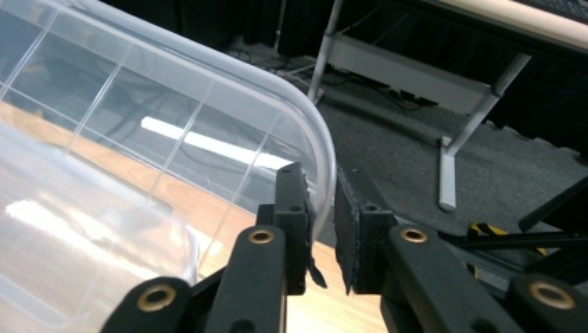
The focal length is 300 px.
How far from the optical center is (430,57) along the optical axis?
160.1 cm

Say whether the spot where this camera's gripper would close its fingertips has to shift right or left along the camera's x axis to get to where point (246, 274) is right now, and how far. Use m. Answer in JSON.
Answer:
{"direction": "left", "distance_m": 0.018}

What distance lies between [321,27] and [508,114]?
4.001 ft

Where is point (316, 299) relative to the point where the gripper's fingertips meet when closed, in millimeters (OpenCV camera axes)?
(13, 115, 163)

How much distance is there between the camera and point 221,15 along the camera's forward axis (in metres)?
1.609

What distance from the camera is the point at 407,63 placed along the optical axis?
1344 mm

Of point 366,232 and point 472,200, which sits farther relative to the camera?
point 472,200

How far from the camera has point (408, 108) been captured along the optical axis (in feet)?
5.864

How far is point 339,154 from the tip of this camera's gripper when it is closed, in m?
1.319

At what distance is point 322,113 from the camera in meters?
1.609

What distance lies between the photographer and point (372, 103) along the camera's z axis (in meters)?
1.753

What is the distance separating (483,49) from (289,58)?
41.80 inches

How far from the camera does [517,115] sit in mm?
1759

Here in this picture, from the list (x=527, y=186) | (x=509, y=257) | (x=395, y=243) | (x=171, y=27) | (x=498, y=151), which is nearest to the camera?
(x=395, y=243)

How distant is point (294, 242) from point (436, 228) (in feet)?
4.297

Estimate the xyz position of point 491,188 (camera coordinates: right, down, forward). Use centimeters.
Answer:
(96.7, 10.5, 146.2)

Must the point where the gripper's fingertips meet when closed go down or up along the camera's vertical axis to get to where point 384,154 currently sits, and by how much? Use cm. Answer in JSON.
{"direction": "up", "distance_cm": 6.4}

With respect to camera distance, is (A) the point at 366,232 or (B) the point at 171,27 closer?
(A) the point at 366,232

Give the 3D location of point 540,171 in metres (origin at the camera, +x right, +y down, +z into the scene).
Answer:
(1.345, 0.026, 1.631)

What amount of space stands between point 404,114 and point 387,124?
17.1 cm

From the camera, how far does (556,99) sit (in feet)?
5.369

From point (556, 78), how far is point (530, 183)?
57.3 centimetres

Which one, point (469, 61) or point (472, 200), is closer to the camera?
point (472, 200)

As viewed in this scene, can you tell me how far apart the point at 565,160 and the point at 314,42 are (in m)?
1.634

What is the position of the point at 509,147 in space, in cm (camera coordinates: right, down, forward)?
(124.3, -10.8, 172.0)

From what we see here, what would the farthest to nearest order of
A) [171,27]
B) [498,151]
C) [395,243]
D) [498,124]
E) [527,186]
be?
[498,124], [498,151], [527,186], [171,27], [395,243]

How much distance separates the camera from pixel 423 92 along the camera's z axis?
139.8 centimetres
